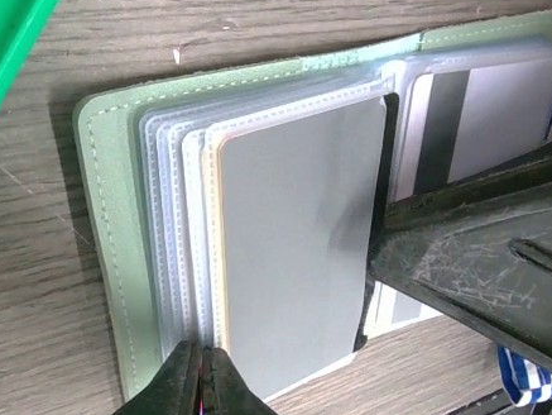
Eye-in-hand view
Question: Does the grey-white card @ 297,234 lie left or right of the jaws?
Answer: From what I can see, right.

Question: Estimate the camera's range to the card holder @ 115,248.
Answer: The card holder @ 115,248 sits about 13.3 centimetres away.

Question: Say whether the arm needs to shift left or right to align with the card holder @ 115,248.
Answer: Left, I think.

